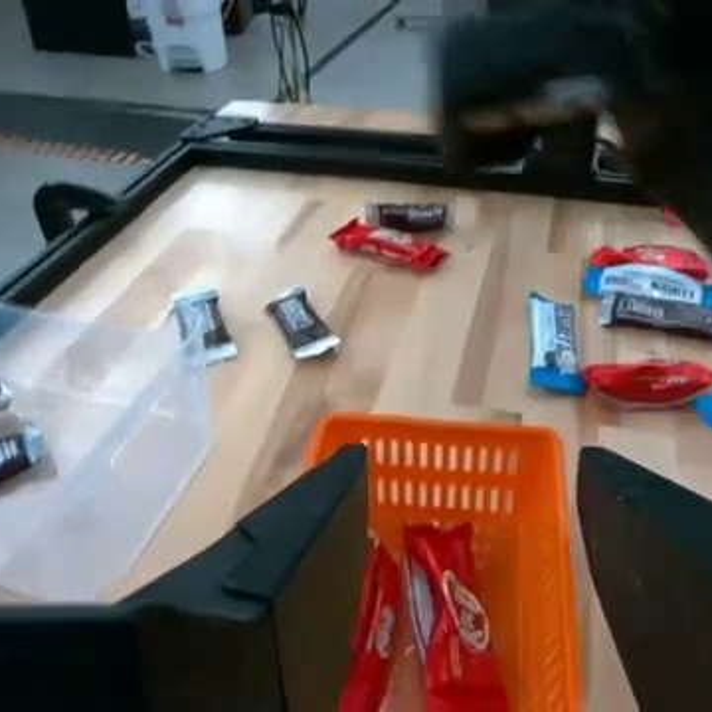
How far forward of the tool tip is the orange bin at pixel (459, 493), along the tool axis?
=> 17.8 centimeters.
Vertically, in the gripper's view, how far is the orange bin at pixel (459, 493) from the jaws' center line?
=> Down: 11.3 centimeters.
